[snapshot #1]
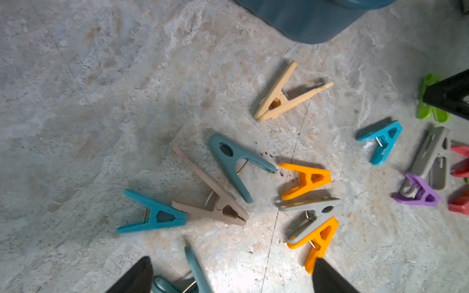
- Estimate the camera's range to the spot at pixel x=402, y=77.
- 21 cm
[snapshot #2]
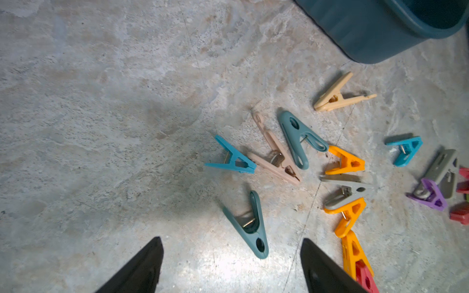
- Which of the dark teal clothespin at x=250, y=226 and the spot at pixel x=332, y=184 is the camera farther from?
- the spot at pixel x=332, y=184
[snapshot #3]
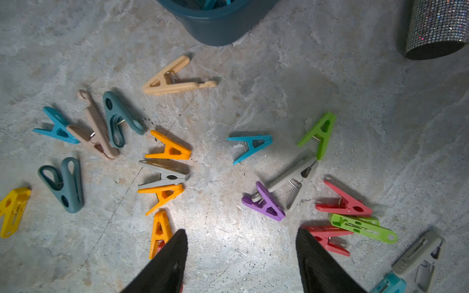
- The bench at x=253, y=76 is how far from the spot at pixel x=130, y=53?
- 14 cm
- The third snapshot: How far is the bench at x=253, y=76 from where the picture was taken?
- 18 cm
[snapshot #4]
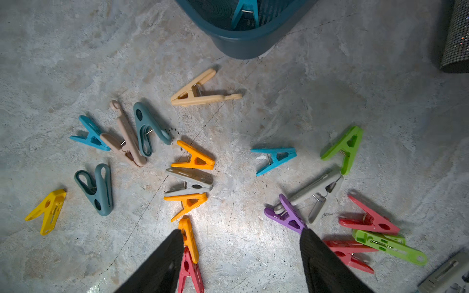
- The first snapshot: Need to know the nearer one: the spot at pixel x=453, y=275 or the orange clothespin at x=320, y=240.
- the orange clothespin at x=320, y=240
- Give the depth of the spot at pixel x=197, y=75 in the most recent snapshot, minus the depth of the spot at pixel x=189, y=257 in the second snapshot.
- 4 cm
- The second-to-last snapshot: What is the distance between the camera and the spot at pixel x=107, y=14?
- 18 cm
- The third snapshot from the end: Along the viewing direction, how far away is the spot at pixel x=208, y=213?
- 15 cm
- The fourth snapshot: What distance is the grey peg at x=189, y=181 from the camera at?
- 18 cm
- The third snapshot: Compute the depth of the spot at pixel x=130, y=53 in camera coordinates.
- 18 cm
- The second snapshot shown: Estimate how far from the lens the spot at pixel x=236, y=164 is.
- 16 cm
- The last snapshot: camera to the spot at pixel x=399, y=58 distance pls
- 17 cm
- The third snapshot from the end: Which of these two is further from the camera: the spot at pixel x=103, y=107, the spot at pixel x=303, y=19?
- the spot at pixel x=303, y=19
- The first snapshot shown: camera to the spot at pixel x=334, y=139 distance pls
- 19 cm
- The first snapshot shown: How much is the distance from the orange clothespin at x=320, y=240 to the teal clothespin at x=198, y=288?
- 10 cm
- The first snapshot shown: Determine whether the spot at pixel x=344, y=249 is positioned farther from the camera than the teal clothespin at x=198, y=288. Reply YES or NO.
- YES
